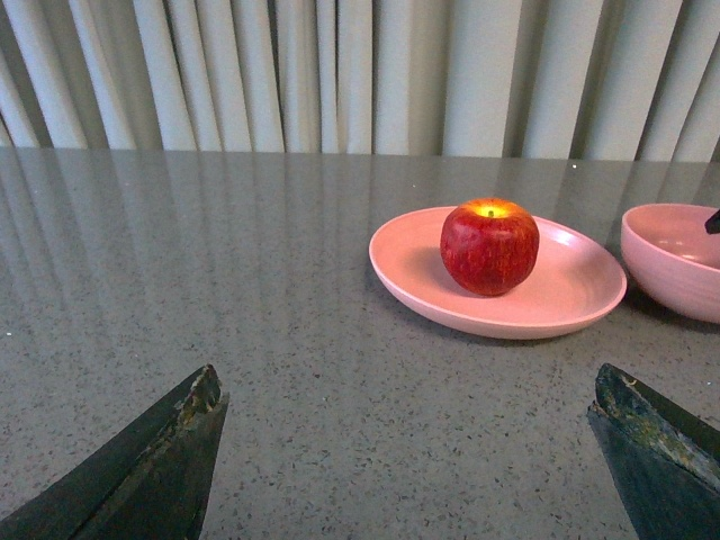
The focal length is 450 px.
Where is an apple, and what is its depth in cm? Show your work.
Position in the image: (491, 235)
Endpoints: (440, 246), (538, 246)
Size in the image = 538 - 440 = 98 px
Actual size ≈ 6.9 cm
Distance = focal length × actual size / size in the image = 450 × 6.9 / 98 = 31.7 cm
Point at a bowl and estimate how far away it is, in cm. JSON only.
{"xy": [660, 259], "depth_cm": 30.0}
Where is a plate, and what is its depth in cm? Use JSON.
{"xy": [576, 284], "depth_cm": 35.5}
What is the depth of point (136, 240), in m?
0.435
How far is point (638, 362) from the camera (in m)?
0.287
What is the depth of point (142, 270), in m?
0.382
